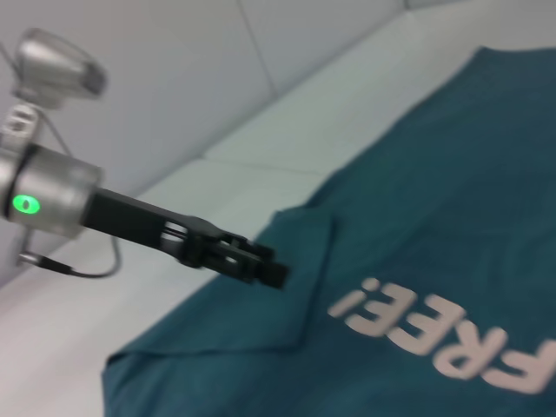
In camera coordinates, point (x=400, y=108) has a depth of 0.692m.
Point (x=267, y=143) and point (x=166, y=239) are 0.437m apart.
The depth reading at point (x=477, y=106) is 0.603m.
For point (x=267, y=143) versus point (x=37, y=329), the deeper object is point (x=267, y=143).
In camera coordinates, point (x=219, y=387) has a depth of 0.392m.
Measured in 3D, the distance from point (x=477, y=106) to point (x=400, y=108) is 0.113m.
